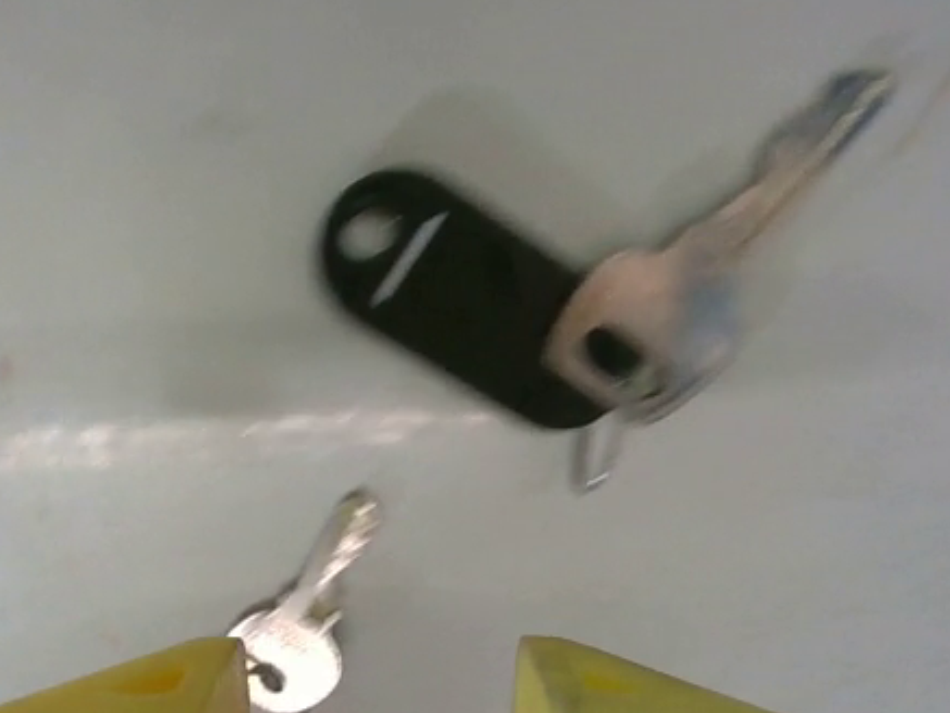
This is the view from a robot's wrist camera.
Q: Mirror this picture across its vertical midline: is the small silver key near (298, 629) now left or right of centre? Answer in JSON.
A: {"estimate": "right"}
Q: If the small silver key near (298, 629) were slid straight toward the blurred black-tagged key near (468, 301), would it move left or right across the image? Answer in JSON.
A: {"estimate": "right"}
